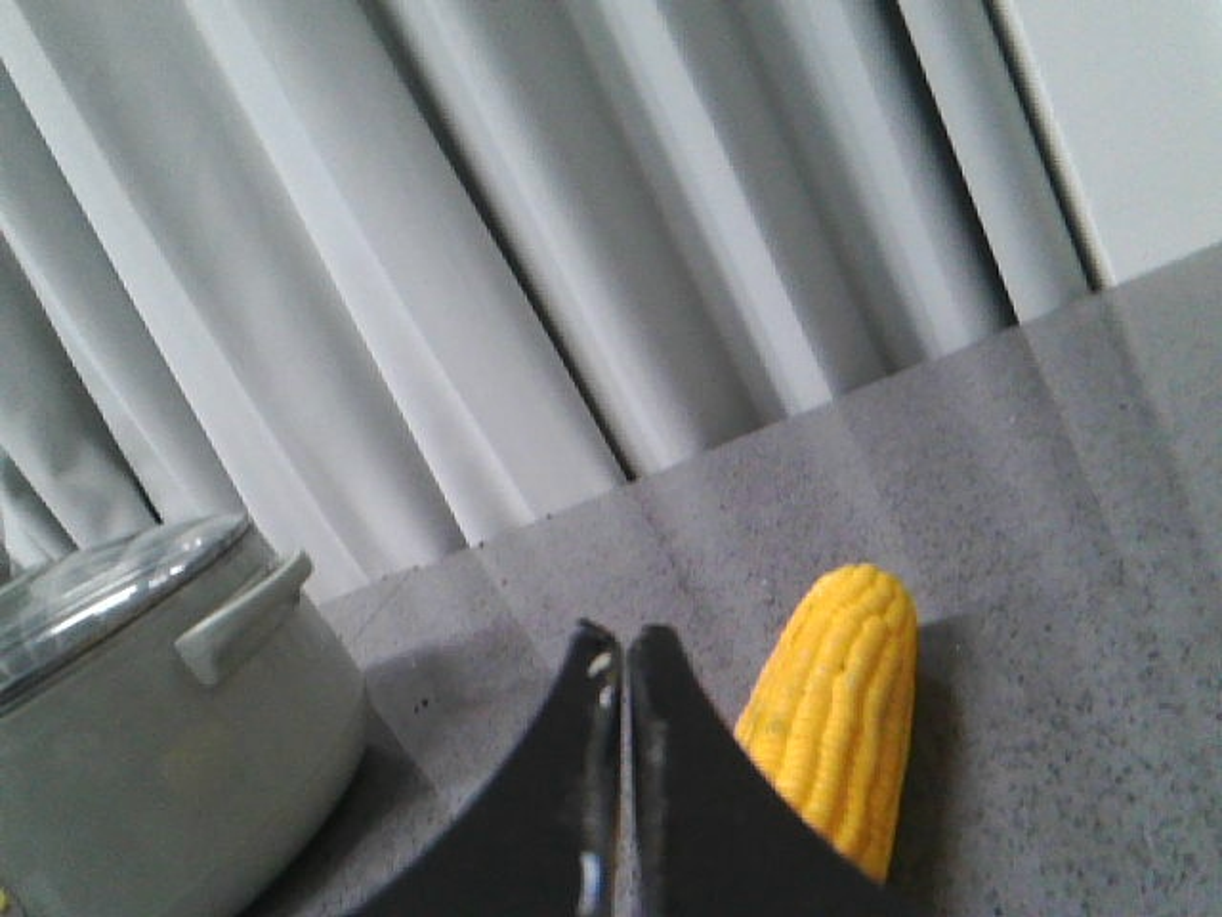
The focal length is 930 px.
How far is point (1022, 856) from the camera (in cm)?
24.7
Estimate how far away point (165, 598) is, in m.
0.39
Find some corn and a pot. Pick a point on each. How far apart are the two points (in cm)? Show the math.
Corn: at (825, 725), depth ≈ 26.3 cm
Pot: at (184, 698), depth ≈ 37.7 cm
Difference across the image ≈ 23.3 cm
Depth difference = 37.7 − 26.3 = 11.4 cm
Straight-line distance = √(difference across the image² + depth difference²) = √(23.3² + 11.4²) = 25.9 cm
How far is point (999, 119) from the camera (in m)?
0.61
